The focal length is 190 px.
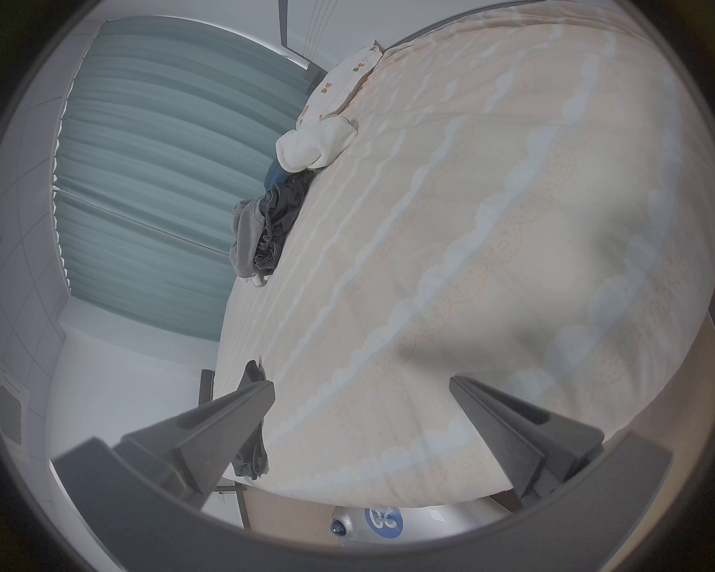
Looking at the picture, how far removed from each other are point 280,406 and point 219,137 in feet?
5.716

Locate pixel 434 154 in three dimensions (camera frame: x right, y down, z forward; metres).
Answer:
(0.069, -0.117, 0.145)

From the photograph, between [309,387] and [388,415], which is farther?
[309,387]

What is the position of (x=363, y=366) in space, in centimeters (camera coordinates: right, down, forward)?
(0.5, 6.3, 14.6)

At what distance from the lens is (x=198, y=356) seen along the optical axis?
2.140m

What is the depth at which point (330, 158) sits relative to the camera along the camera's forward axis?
35.1 cm

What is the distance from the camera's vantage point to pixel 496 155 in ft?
0.325

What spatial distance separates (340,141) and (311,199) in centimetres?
13.4

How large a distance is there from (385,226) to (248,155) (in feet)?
5.371

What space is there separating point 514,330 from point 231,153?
1.797 m

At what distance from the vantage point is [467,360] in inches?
3.57

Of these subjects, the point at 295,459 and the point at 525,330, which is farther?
the point at 295,459

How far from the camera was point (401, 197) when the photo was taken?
0.543 ft

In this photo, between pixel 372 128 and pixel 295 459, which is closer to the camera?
pixel 295 459

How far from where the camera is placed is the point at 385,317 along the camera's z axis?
143 mm

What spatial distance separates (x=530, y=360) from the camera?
6.7 cm

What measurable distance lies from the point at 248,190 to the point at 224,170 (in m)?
0.263

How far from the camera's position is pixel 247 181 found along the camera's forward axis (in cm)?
132.0

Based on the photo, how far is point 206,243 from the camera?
1.531 m

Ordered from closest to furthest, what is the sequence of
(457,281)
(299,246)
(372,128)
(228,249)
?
(457,281) → (372,128) → (299,246) → (228,249)

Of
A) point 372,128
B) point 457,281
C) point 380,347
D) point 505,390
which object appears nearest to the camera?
point 505,390

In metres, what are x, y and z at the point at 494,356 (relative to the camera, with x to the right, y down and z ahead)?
(0.068, 0.035, 0.081)

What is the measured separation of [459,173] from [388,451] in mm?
203
